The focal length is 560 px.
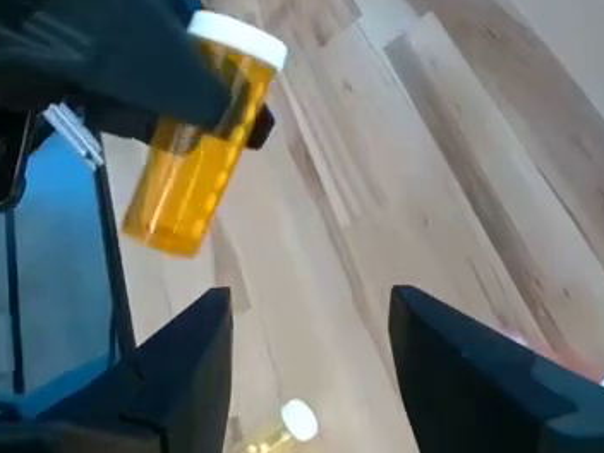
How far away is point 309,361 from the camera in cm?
39.4

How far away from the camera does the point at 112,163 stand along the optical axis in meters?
0.59

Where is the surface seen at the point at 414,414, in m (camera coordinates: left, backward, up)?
(-0.018, -0.095, -0.031)

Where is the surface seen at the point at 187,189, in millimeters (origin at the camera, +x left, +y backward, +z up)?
(34, -162, 11)

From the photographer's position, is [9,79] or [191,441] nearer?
[191,441]

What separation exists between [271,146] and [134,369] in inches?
15.90

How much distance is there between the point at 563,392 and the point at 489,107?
32.6cm

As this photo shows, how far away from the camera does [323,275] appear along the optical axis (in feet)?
1.33

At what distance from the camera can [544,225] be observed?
33.0cm

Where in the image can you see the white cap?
(241, 43)

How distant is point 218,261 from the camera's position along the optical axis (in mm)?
465

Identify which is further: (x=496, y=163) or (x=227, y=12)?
(x=227, y=12)

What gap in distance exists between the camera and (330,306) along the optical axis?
1.298 feet

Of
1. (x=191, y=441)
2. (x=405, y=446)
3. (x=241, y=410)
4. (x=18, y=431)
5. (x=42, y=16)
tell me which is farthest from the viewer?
(x=241, y=410)

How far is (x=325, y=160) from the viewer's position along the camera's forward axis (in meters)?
0.43

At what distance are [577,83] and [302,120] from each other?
0.653ft

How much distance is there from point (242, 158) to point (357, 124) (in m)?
0.11

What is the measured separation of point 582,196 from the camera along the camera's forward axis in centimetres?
32.3
